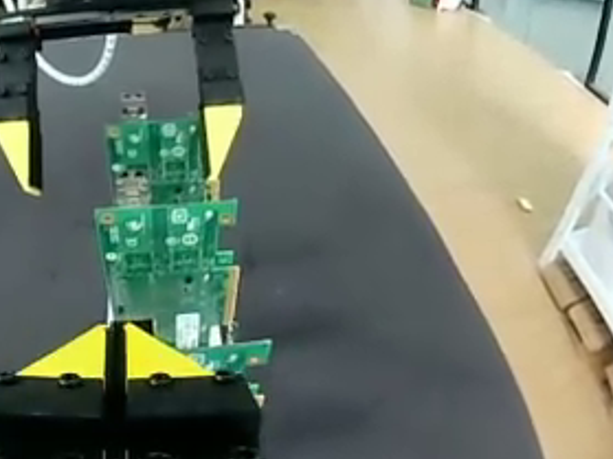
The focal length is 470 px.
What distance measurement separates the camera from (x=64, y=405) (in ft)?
0.227

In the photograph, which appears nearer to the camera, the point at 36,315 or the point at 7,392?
the point at 7,392

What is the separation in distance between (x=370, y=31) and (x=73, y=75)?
2.675m

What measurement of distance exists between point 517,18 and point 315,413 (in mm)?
4081

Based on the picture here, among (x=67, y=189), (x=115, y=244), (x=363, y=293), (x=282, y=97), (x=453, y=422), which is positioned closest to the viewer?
(x=115, y=244)

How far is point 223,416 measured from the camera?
76 millimetres

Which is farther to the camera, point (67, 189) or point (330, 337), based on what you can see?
point (67, 189)

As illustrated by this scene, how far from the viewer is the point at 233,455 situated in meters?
0.074

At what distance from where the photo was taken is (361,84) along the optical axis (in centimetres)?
230.9

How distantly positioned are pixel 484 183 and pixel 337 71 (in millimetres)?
1044

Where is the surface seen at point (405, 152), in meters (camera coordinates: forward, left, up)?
(1.893, -0.422, 0.298)

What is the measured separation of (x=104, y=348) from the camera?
0.091 m

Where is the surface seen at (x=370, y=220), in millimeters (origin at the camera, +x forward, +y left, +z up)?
(438, -61, 7)

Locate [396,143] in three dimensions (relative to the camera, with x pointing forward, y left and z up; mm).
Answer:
(1933, -394, 342)

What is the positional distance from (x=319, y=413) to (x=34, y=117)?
0.250m

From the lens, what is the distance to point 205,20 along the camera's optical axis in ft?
0.720

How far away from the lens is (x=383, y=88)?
2.295m

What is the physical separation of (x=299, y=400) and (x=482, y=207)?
156.0 centimetres

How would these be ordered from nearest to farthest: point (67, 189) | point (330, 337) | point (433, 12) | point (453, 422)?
point (453, 422) → point (330, 337) → point (67, 189) → point (433, 12)

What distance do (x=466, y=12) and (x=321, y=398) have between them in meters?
4.143

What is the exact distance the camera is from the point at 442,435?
0.288 metres

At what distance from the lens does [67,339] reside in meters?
0.295

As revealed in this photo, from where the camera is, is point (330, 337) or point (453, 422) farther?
point (330, 337)
